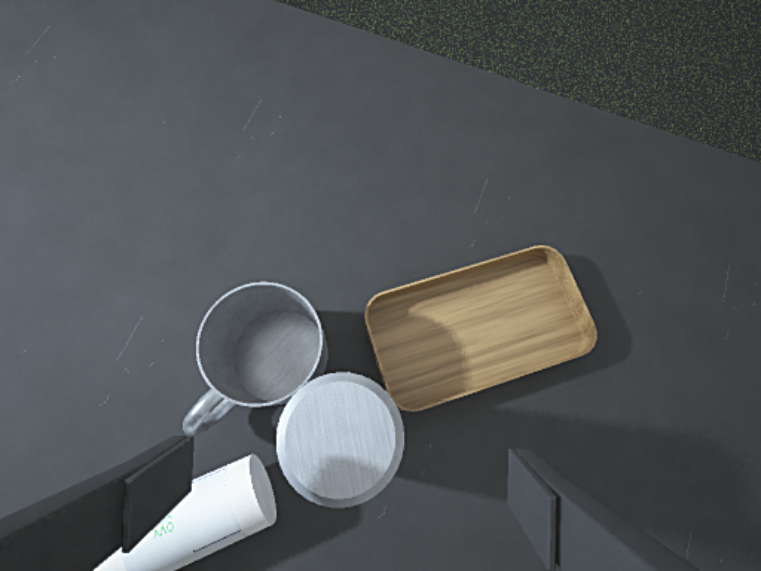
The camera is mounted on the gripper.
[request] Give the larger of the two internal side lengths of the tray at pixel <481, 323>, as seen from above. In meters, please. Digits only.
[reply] 0.154
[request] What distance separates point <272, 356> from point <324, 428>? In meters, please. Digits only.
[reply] 0.148
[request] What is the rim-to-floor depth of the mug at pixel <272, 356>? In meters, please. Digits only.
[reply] 0.064
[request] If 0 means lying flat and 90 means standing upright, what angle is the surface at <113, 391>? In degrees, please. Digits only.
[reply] 0
